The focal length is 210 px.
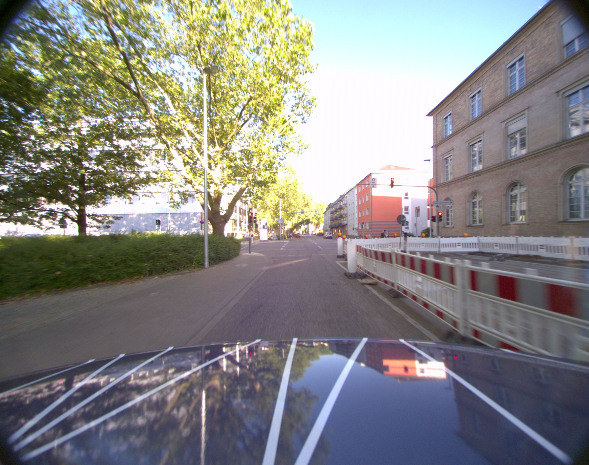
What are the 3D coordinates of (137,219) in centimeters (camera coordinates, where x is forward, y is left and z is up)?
(3621, 2769, 263)

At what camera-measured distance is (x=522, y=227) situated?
13.0 m

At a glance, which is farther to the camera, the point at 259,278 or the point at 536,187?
the point at 536,187

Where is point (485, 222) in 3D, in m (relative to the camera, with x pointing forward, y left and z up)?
(15.53, -14.23, 0.90)

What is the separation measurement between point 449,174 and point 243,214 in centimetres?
5200

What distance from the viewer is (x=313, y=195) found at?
45.8 metres

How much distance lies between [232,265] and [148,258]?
13.8 feet

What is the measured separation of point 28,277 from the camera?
512cm

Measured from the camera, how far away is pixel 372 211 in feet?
125

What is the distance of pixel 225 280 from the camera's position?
7488 millimetres

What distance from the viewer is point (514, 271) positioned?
335 inches

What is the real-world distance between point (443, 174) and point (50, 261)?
86.3ft

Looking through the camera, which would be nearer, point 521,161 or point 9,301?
point 9,301

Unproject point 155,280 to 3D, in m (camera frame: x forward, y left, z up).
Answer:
(7.15, 4.86, -1.57)

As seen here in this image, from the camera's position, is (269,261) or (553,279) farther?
(269,261)

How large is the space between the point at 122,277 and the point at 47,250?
2.24 metres

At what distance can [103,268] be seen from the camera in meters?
6.15

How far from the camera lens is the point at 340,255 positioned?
1253 centimetres

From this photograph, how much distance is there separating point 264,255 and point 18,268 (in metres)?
11.5

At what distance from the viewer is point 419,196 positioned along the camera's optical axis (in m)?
37.6

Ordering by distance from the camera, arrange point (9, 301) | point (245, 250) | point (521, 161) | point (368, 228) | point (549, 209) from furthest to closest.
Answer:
point (368, 228) > point (245, 250) > point (521, 161) > point (549, 209) > point (9, 301)

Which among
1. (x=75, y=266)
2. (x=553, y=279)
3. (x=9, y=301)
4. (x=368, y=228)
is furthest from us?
(x=368, y=228)

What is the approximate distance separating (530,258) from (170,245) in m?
16.5
